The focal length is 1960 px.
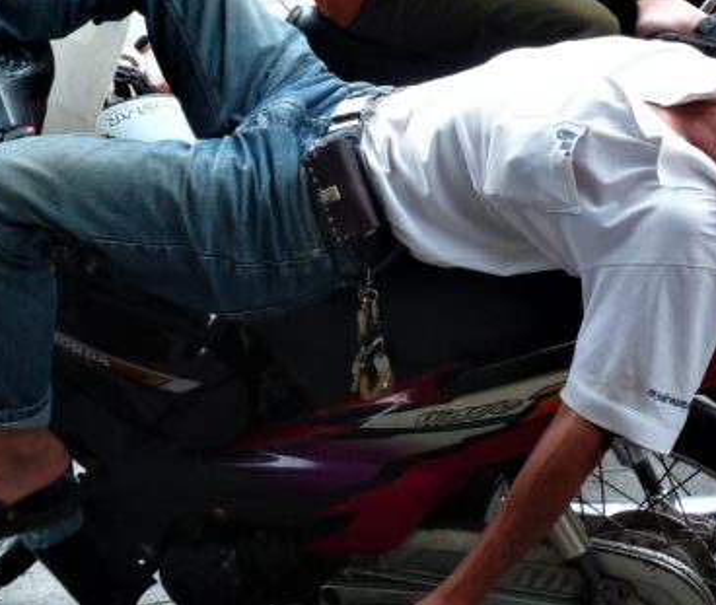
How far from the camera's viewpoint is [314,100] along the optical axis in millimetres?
3089

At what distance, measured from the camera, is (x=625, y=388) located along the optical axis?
2.57 metres

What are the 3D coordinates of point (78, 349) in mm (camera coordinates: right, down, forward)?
(-433, 72, 3038)

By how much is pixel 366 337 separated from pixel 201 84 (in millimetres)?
562

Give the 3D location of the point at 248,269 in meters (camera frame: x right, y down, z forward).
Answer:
(-0.16, -0.05, 2.87)

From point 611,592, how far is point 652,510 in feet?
0.70

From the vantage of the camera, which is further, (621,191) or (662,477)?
(662,477)

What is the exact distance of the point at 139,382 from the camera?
3.05 metres

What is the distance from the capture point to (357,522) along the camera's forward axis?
3.01 m

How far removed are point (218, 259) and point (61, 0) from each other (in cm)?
54

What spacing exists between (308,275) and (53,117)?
2.38 ft

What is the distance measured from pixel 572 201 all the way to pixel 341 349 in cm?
49

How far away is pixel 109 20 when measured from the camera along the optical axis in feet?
10.4

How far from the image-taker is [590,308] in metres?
2.60

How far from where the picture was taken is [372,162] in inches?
113

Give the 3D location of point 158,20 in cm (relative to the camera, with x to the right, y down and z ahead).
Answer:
(-32, -46, 315)

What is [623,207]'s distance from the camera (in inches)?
102

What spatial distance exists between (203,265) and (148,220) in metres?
0.10

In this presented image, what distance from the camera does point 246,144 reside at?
9.63 ft
